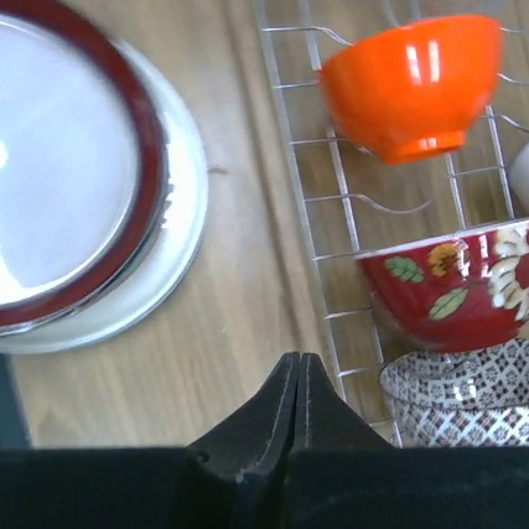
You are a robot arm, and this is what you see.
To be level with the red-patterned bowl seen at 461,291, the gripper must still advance 76 mm.
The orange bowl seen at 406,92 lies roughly 177 mm from the fingertips.
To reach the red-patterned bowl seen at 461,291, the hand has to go right.
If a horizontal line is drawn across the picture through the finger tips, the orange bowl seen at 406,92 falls above it.
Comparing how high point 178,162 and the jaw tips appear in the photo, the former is higher.
